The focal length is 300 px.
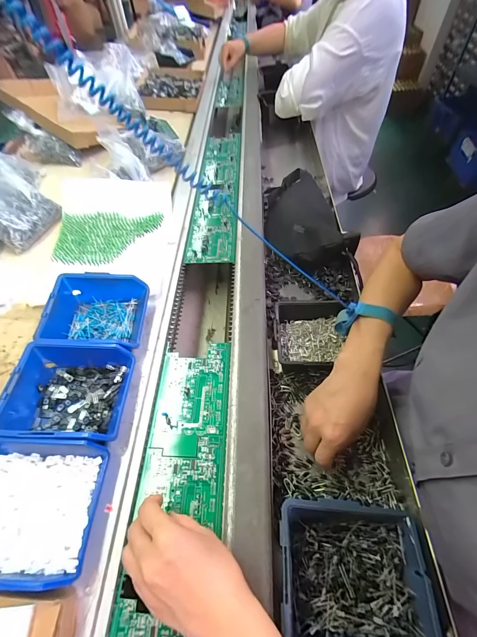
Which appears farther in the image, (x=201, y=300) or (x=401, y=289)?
(x=201, y=300)

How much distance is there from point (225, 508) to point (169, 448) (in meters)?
0.092

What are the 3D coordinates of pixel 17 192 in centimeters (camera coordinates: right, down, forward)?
(-43.7, -24.8, 57.3)

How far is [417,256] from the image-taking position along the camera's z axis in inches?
13.43

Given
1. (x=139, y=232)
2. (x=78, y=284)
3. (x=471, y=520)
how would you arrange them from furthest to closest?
(x=139, y=232), (x=78, y=284), (x=471, y=520)

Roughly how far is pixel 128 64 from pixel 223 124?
0.390 metres

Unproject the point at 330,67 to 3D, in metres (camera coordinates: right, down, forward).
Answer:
(0.226, -0.624, 0.766)

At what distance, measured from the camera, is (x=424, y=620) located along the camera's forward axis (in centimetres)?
26.9

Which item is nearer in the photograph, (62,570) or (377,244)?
(62,570)

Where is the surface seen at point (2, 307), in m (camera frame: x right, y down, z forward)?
(-0.389, -0.017, 0.471)

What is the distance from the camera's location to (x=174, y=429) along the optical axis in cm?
36.1

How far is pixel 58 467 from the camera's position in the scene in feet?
1.026

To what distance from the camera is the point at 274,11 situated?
1.545 m

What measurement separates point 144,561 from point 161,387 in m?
0.198

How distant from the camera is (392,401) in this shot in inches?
15.66

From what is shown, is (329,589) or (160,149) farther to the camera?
(160,149)

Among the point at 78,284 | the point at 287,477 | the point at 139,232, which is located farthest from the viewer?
the point at 139,232

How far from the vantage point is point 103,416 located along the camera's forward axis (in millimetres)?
361

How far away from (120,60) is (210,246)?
976 mm

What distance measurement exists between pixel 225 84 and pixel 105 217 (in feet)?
2.618

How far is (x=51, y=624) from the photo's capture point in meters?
0.225

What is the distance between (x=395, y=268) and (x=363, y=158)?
82.1cm

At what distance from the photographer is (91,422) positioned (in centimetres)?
36.0
